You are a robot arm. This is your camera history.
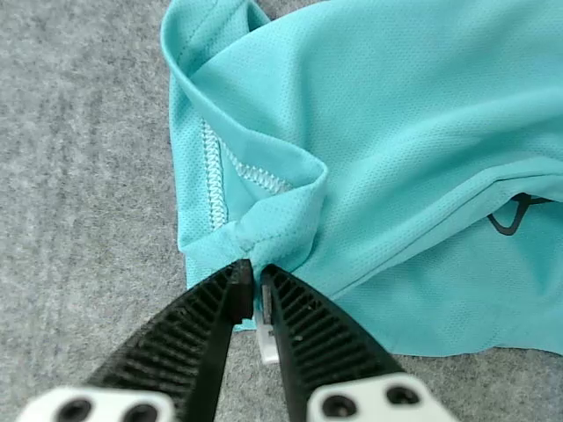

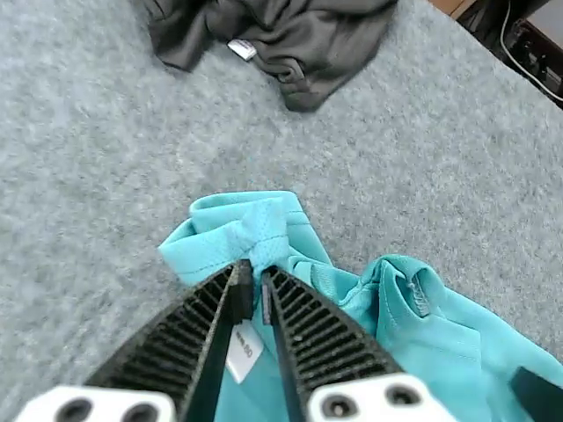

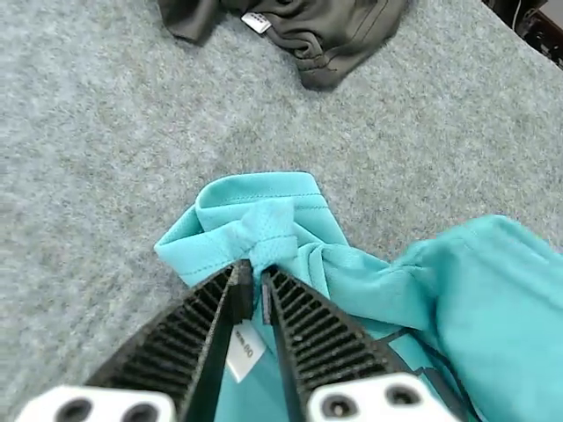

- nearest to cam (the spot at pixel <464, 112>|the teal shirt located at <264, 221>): The teal shirt located at <264, 221>.
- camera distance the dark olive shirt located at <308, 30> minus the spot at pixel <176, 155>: 3.6 centimetres.
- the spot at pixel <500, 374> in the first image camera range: 18.7 centimetres.
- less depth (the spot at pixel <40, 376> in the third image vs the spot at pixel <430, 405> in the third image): The spot at pixel <430, 405> in the third image.
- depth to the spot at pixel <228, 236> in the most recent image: 14.8 centimetres.
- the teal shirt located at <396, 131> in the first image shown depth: 15.4 centimetres.
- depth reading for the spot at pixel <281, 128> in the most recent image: 23.7 centimetres.
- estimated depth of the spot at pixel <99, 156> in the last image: 19.6 centimetres.
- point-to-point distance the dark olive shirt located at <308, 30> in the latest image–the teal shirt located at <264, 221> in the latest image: 15.5 centimetres.
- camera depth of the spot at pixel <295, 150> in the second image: 25.7 centimetres.
